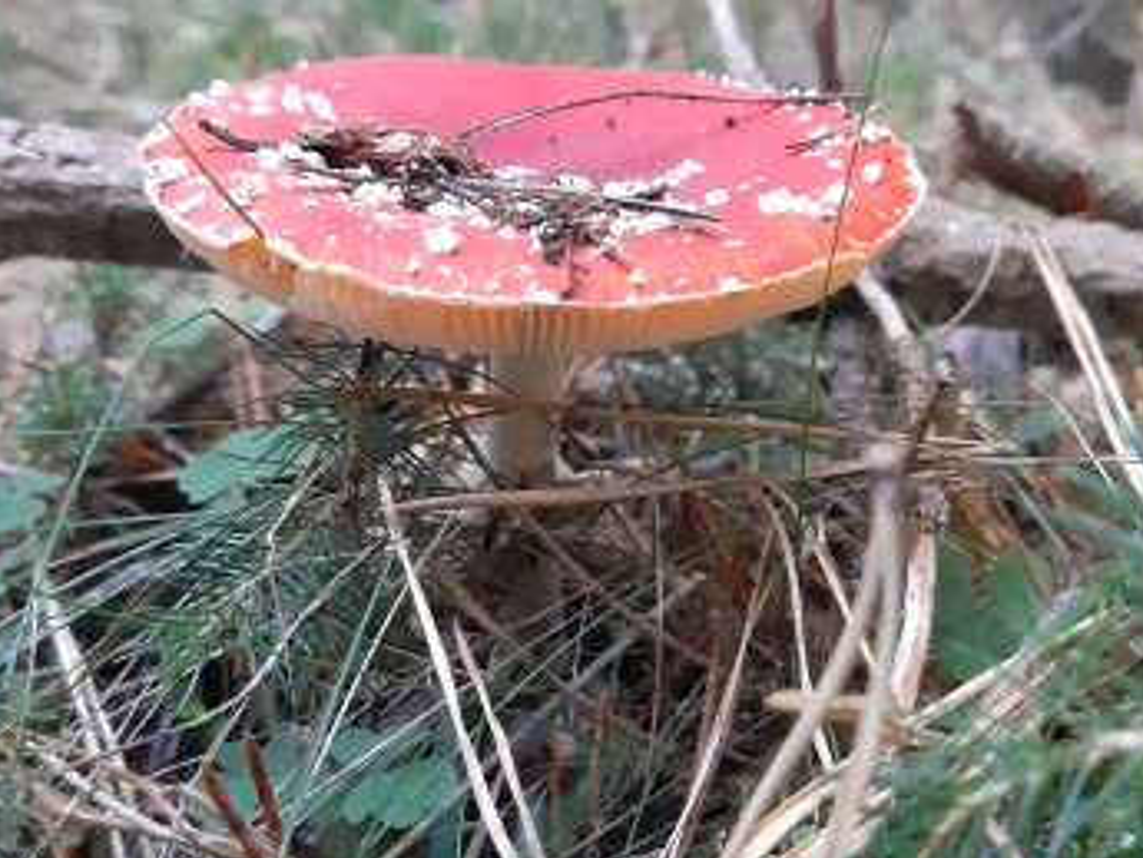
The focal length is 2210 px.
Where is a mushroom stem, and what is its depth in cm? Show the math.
Pixel: (525, 425)
Edge pixels: (518, 482), (531, 356)
Span in the image = √((531 - 518)² + (482 - 356)²) = 127 px
Actual span ≈ 2.6 cm
Distance = focal length · actual span / span in the image = 2210 · 2.6 / 127 = 45.2 cm
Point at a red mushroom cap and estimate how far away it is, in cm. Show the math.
Pixel: (501, 269)
Edge pixels: (150, 190), (912, 210)
Span in the image = √((912 - 150)² + (210 - 190)²) = 762 px
Actual span ≈ 13.9 cm
Distance = focal length · actual span / span in the image = 2210 · 13.9 / 762 = 40.3 cm
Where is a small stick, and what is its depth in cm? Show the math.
Pixel: (654, 97)
Edge pixels: (458, 134), (859, 94)
Span in the image = √((859 - 458)² + (134 - 94)²) = 403 px
Actual span ≈ 8.5 cm
Distance = focal length · actual span / span in the image = 2210 · 8.5 / 403 = 46.6 cm
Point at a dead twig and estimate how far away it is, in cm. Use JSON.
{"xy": [1048, 173], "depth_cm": 60.6}
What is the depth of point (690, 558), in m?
0.453
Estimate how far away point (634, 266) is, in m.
0.391
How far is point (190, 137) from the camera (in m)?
0.431
